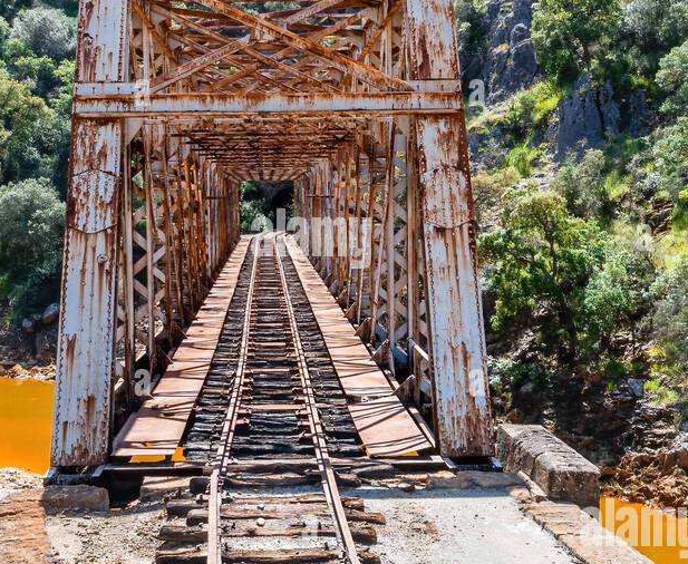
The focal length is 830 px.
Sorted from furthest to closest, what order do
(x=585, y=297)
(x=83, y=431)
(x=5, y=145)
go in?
(x=5, y=145), (x=585, y=297), (x=83, y=431)

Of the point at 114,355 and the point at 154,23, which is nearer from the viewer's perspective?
the point at 114,355

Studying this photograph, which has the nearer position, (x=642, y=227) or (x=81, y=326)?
(x=81, y=326)

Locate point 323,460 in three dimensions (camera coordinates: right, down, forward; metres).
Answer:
(-0.21, 1.79, 8.27)

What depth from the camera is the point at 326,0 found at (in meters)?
10.9

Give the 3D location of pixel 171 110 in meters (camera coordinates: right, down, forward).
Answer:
(-1.85, -1.83, 8.79)

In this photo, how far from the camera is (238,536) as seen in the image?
6.52 meters

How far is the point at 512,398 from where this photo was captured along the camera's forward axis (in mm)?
24857

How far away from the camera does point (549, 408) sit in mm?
24142

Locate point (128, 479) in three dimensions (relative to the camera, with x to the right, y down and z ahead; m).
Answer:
(-2.14, 1.96, 8.11)

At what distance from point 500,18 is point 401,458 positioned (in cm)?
4077

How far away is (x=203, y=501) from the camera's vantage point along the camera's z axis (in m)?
7.19

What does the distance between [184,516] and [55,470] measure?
5.99 feet

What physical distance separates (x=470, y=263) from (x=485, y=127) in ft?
109

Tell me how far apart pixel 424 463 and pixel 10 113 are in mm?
43034

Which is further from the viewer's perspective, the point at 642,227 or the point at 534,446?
the point at 642,227

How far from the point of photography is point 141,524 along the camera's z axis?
6924 mm

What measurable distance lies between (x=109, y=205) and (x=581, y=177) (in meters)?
26.0

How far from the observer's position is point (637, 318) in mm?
24514

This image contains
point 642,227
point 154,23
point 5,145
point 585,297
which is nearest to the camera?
point 154,23

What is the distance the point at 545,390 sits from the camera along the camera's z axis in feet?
80.5

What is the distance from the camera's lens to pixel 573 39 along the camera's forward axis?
35.8 metres

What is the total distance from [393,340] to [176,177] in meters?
6.36
